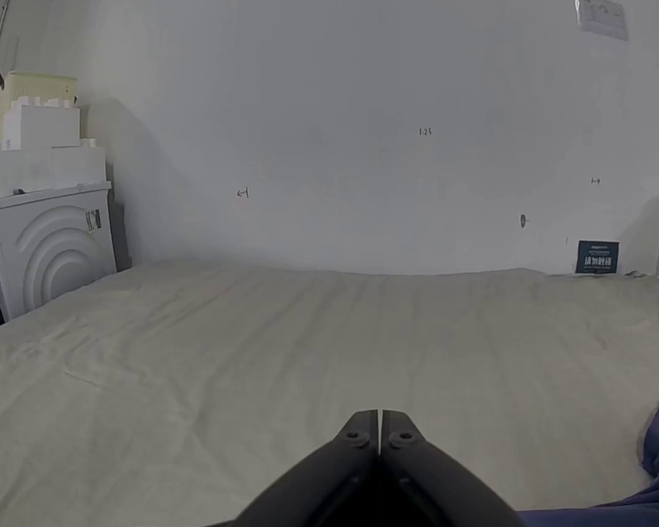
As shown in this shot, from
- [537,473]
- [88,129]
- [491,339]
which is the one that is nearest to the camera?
[537,473]

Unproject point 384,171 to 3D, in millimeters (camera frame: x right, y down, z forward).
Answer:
(176, -301, 1090)

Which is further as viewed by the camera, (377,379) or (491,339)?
(491,339)

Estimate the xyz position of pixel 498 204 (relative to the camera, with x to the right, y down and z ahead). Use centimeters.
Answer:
(54.8, -19.6, 102.3)

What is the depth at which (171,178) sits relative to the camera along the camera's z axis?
1288mm

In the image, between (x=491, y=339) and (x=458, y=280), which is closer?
(x=491, y=339)

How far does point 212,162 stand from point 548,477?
1.318 meters

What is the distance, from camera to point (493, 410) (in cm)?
40.2

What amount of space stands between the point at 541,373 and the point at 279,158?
1.024 metres

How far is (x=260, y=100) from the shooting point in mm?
1130

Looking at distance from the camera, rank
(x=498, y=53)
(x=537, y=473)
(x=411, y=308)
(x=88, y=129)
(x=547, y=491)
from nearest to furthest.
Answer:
(x=547, y=491) → (x=537, y=473) → (x=411, y=308) → (x=498, y=53) → (x=88, y=129)

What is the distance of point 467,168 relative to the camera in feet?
3.351

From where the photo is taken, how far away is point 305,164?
1.147 metres

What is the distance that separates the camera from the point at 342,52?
1.024m

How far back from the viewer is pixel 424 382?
0.484 meters

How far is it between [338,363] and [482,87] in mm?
955

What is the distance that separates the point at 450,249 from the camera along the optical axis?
1096 mm

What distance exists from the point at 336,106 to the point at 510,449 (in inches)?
42.15

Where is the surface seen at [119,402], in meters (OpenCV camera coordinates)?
(-0.325, 0.206, 0.443)

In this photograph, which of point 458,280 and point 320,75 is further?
point 320,75

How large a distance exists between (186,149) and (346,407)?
1174 mm

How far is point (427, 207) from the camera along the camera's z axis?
108.3 cm

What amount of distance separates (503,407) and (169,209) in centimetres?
134.7
